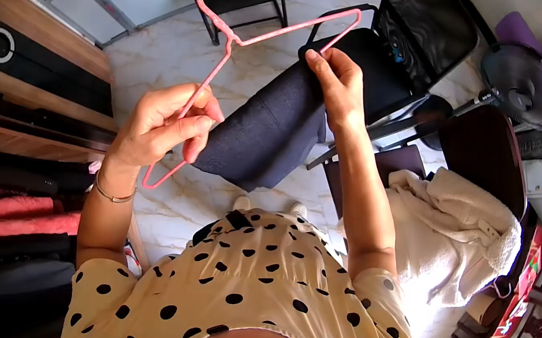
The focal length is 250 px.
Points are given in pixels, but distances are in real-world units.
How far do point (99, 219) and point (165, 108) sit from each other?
0.189 m

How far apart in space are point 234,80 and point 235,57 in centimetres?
15.8

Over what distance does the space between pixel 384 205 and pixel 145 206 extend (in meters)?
1.570

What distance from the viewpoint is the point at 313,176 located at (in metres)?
1.431

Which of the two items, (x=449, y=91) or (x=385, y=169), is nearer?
(x=385, y=169)

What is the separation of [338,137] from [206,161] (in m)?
0.188

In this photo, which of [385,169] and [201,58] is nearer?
[385,169]

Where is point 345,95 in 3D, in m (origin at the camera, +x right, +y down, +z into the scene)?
(0.096, -0.092, 0.295)

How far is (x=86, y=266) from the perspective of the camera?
0.242 m

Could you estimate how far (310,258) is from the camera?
1.101 ft

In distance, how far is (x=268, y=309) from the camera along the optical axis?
0.713 feet

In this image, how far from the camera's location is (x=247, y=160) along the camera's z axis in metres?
0.406

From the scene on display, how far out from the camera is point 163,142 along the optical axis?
0.220 m

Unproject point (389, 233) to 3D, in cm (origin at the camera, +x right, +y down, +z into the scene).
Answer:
(19.1, 10.5, 35.6)

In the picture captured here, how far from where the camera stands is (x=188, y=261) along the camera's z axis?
296 mm

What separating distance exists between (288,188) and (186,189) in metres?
0.635

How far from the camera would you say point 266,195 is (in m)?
1.394

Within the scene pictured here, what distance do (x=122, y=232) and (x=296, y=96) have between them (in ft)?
1.042

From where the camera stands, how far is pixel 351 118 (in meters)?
0.305

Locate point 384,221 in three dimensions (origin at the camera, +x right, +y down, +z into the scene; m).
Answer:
(0.177, 0.082, 0.349)
